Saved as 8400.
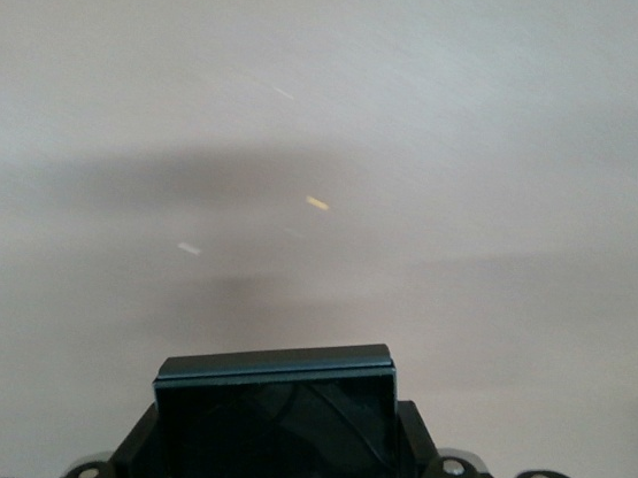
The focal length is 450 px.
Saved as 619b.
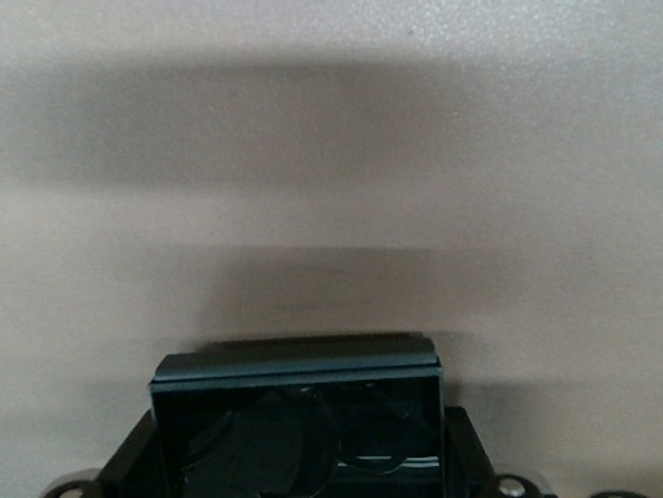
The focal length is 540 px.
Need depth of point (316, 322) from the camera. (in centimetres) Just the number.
14.1
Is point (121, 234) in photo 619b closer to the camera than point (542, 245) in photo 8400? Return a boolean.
true
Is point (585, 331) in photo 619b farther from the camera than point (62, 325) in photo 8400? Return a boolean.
false
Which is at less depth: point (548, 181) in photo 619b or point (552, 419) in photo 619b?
point (548, 181) in photo 619b
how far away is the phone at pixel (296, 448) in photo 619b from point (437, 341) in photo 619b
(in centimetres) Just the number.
4.5
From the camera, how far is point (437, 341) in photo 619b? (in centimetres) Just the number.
13.9
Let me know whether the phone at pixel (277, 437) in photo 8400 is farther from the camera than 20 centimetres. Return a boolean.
false
